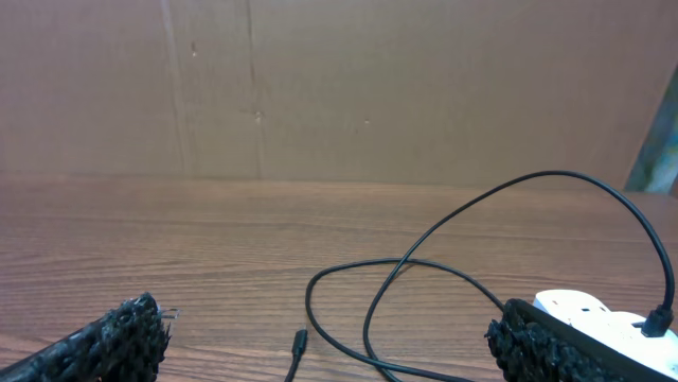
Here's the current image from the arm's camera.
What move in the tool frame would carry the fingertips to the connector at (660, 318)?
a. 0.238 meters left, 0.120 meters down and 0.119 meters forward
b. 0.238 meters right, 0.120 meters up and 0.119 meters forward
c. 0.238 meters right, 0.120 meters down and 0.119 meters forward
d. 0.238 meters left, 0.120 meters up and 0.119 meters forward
c
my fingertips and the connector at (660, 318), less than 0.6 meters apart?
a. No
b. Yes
b
